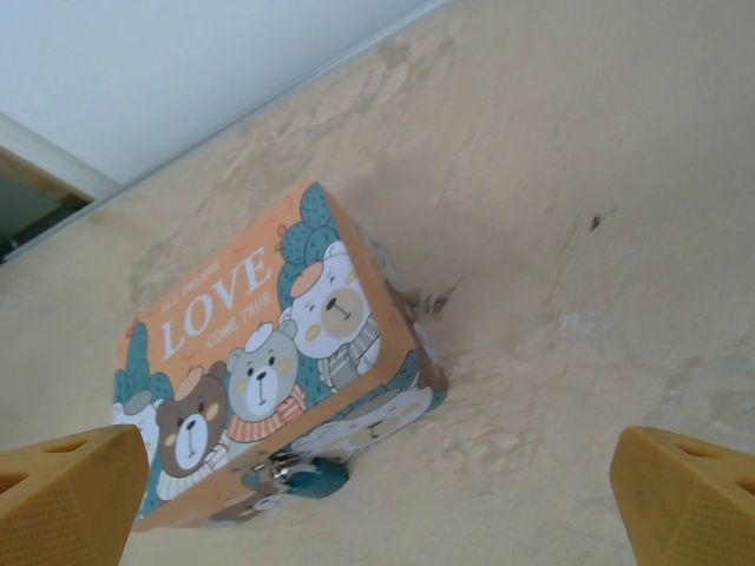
Q1. From the tips of the fingers, how far forward along the approach axis is the box at pixel <289, 347> (m)? Round it.
A1. ~0.11 m

Q2. How far left/right must the TCP travel to sit in line with the box at pixel <289, 347> (m)? Round it.
A2. Left 0.04 m

